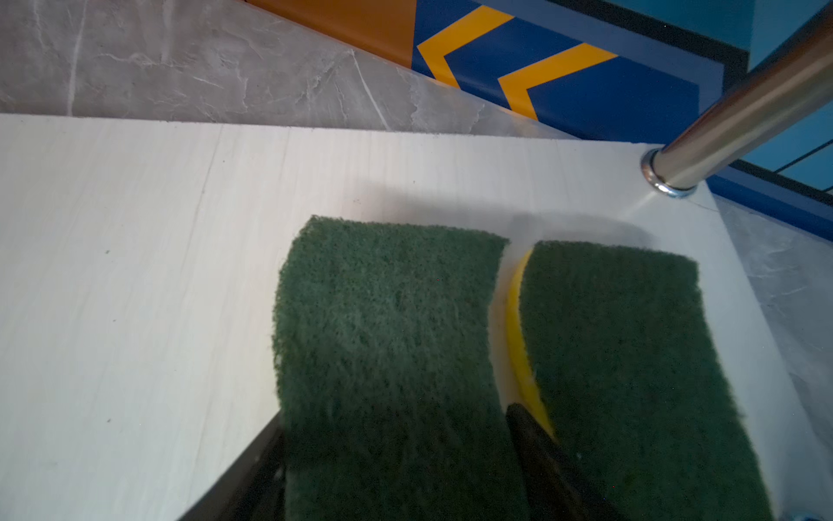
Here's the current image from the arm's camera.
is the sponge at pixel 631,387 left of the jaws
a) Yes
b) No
b)
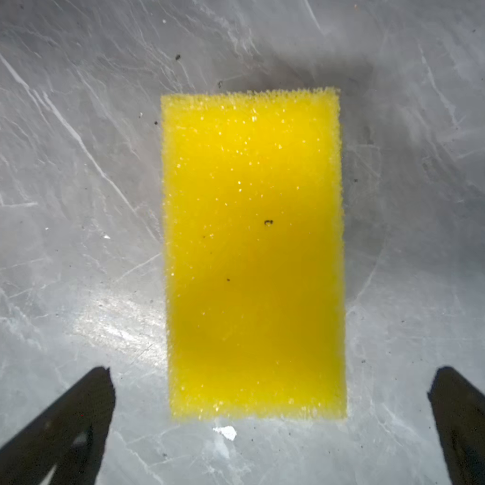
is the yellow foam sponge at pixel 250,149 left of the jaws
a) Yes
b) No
a)
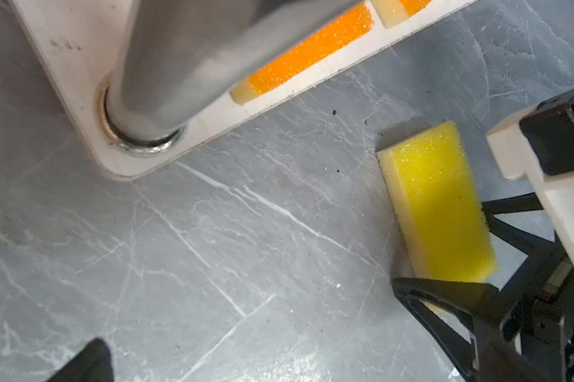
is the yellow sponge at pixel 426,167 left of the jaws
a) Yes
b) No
b)
